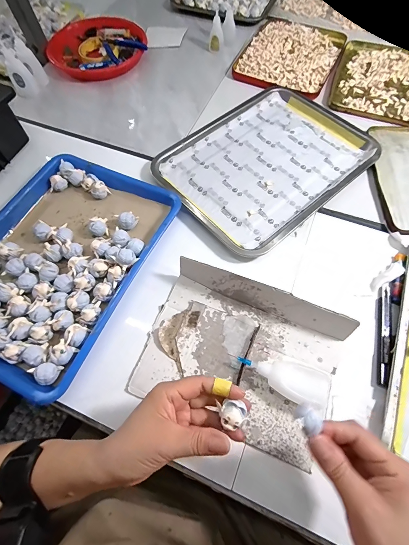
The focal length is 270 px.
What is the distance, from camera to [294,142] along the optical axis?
500 millimetres

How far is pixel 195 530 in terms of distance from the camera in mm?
281

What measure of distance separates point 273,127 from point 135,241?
34.9 cm

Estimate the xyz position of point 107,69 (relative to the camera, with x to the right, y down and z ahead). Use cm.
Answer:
(-20.8, -43.6, 58.7)

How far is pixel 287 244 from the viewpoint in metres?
0.41

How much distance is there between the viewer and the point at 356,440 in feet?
0.73

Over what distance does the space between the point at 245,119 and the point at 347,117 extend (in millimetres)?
192

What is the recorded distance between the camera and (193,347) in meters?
0.35

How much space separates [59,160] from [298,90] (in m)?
0.48

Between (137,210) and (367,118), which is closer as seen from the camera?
(137,210)

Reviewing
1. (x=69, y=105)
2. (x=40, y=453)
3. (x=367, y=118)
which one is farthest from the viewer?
(x=69, y=105)

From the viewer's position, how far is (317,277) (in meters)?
0.40

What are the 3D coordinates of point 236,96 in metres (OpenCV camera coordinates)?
(0.067, -0.368, 0.573)

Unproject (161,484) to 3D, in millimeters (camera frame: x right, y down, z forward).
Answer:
(-57, 276, 356)

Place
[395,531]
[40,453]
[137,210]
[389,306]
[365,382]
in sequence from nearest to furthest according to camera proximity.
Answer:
[395,531] → [40,453] → [365,382] → [389,306] → [137,210]

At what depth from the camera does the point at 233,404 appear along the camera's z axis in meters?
0.26

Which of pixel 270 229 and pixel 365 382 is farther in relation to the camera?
pixel 270 229

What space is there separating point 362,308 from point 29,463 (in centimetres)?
40.9

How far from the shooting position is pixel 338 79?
567mm

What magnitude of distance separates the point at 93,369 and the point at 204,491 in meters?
0.22

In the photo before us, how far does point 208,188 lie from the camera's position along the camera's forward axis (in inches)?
17.99

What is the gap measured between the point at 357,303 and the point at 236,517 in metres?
0.33

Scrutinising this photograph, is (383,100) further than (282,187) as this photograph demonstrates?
Yes
